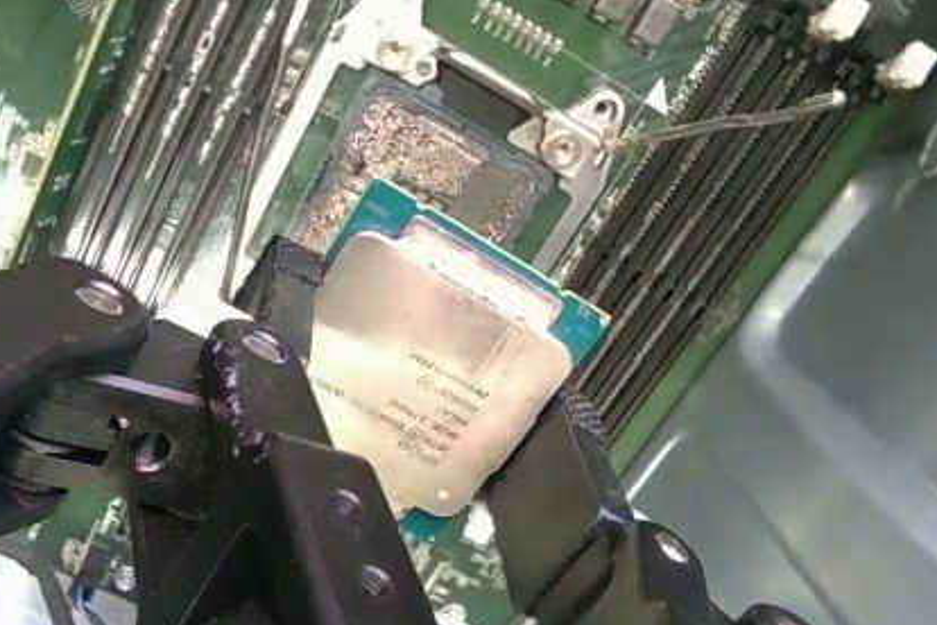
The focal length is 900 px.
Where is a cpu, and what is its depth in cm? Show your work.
Location: (435, 377)
Opposite edges: (314, 297), (526, 433)
Size in pixels = √((526 − 314)² + (433 − 297)²) = 252 px
Real size ≈ 4.3 cm
Distance from the camera = focal length × real size / size in pixels = 900 × 4.3 / 252 = 15.4 cm
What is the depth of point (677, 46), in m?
0.210
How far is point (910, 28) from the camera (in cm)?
20.6
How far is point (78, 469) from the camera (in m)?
0.102
